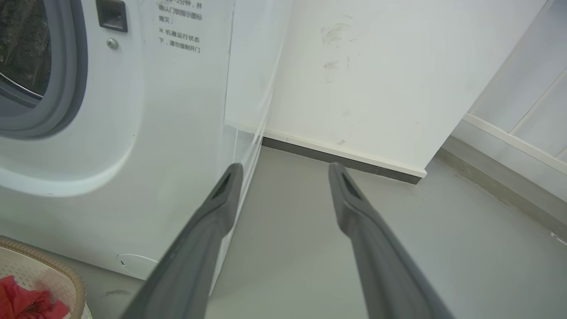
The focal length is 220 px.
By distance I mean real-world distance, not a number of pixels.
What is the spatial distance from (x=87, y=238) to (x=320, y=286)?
1.574ft

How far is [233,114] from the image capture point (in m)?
0.220

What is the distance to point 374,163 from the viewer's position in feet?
2.980

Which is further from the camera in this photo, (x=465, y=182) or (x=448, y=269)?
(x=465, y=182)

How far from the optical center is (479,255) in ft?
2.357

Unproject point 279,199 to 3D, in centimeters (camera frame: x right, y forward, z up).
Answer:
(-1.0, 72.2, -14.0)

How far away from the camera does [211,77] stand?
16.5 centimetres

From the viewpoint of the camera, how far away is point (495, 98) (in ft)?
3.741

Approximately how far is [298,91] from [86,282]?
2.539ft

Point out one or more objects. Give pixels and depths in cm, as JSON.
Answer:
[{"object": "washing machine", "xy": [133, 133], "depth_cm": 21.0}]

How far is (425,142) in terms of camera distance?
2.793 ft

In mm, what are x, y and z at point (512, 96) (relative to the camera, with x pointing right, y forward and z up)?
(1200, 1083, 316)

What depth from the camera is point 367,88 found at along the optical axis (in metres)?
0.766

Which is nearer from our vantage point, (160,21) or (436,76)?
(160,21)

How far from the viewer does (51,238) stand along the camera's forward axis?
367 millimetres

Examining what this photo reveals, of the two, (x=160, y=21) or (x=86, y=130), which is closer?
(x=160, y=21)

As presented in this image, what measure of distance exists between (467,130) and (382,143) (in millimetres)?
829

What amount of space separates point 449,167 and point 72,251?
152.2cm
